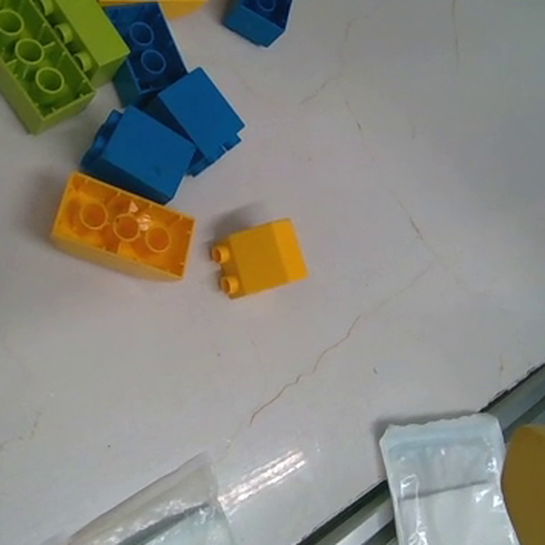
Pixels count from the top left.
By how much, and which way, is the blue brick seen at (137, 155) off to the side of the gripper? 2.7 cm left
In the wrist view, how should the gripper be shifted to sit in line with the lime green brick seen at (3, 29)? 9.1 cm left / 3.7 cm up
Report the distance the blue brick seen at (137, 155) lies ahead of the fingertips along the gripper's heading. approximately 19.3 cm
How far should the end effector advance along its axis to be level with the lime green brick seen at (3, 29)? approximately 22.7 cm
